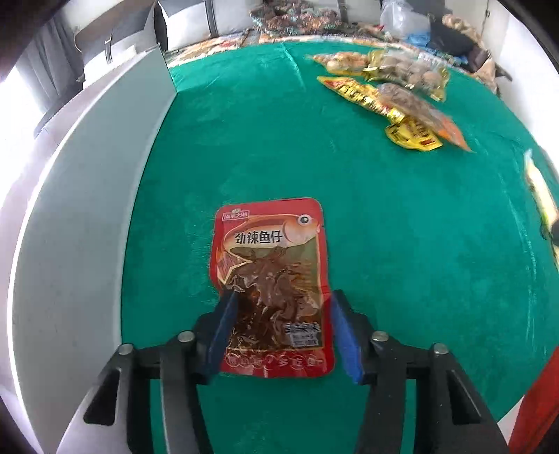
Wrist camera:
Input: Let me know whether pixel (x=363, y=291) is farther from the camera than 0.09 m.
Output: yes
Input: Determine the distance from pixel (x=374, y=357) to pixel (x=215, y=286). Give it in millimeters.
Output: roughly 101 mm
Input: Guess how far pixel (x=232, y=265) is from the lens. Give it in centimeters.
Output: roughly 13.4 cm
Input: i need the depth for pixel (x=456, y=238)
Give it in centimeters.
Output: roughly 13.0 cm
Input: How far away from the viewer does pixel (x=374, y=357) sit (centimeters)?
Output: roughly 6.4 cm
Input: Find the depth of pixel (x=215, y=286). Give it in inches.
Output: roughly 5.1 in
